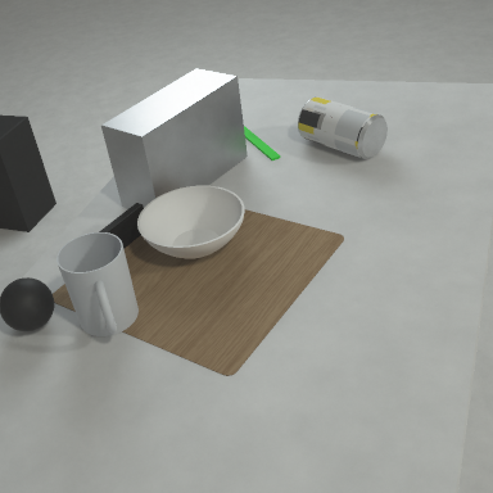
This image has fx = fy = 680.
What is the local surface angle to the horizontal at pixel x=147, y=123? 1°.
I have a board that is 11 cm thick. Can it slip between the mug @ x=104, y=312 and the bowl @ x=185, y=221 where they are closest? No.
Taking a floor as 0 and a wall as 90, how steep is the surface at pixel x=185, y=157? 90°.
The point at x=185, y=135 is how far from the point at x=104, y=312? 32 cm.
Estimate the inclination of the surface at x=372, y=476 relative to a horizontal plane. 0°.
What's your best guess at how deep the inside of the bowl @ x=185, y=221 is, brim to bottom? 4 cm.
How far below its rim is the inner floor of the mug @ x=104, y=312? 9 cm.
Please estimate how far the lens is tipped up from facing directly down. 53°.
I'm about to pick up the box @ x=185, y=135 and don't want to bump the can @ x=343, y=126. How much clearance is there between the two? 8 cm.
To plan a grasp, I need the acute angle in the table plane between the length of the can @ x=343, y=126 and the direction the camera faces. 40°.
